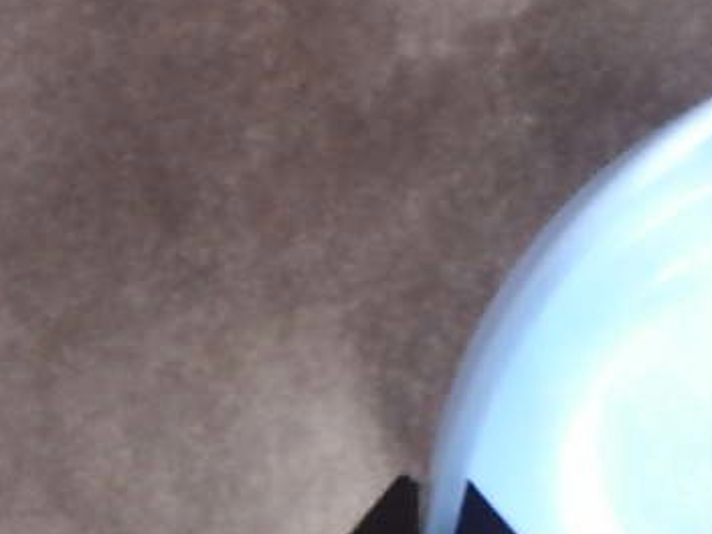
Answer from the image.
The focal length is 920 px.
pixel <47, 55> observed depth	15.2 cm
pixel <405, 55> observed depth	15.8 cm
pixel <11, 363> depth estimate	15.3 cm
